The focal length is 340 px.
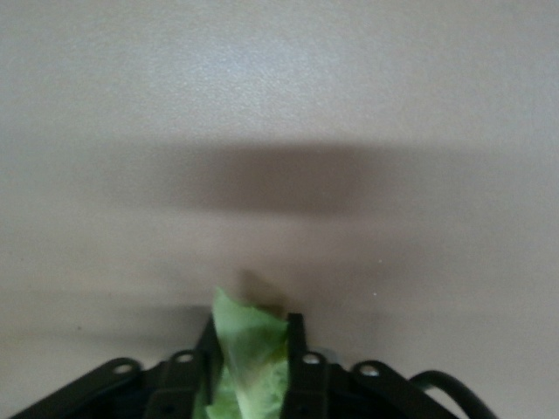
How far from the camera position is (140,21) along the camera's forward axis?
0.13 m

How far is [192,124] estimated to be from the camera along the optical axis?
140 millimetres

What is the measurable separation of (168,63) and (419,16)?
99mm

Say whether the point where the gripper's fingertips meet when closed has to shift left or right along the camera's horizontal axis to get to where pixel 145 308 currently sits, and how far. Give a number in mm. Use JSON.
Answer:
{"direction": "left", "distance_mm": 55}

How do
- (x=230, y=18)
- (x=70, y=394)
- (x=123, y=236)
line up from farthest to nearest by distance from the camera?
(x=123, y=236), (x=230, y=18), (x=70, y=394)

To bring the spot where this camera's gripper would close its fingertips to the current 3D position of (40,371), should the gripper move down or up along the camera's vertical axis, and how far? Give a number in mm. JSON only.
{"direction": "down", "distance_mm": 23}

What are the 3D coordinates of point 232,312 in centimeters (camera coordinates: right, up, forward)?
(-2.0, -4.2, 14.0)

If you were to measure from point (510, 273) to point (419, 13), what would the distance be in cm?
11.9

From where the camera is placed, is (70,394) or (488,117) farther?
(488,117)

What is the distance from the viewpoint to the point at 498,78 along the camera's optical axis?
133 mm

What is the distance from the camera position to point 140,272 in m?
0.16

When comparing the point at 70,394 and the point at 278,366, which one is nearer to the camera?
the point at 70,394

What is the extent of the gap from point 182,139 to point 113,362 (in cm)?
8.7

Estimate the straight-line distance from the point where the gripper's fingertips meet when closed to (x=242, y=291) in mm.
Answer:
24

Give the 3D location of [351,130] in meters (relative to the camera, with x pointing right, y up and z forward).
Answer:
(0.029, 0.033, 0.139)

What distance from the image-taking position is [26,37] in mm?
133

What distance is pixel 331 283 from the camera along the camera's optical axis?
15.6 cm

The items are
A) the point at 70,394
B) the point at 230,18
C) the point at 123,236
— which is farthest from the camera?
the point at 123,236

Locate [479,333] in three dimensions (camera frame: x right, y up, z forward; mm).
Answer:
(95, -59, 161)

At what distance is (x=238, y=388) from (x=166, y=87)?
127 mm

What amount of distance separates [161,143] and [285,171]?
0.05 metres

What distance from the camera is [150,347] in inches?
6.58

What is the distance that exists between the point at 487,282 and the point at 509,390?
2.45 inches

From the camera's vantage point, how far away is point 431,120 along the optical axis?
0.451 feet

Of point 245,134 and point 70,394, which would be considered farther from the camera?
point 245,134

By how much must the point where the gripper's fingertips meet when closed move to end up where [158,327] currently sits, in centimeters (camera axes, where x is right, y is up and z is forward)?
(-4.9, 0.3, 0.0)

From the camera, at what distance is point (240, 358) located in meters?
0.14
